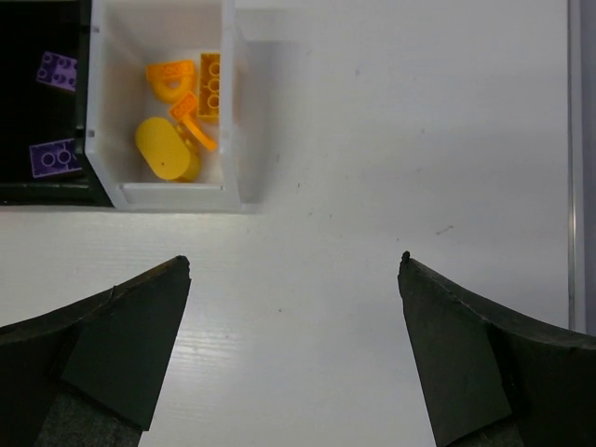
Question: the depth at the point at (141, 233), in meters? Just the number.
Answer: 0.367

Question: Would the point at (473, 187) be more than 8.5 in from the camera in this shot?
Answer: yes

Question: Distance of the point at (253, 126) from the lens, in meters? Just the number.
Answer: 0.371

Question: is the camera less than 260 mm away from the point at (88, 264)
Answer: no

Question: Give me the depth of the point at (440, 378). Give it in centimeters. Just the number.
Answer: 10.3

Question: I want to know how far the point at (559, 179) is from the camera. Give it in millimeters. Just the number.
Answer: 358

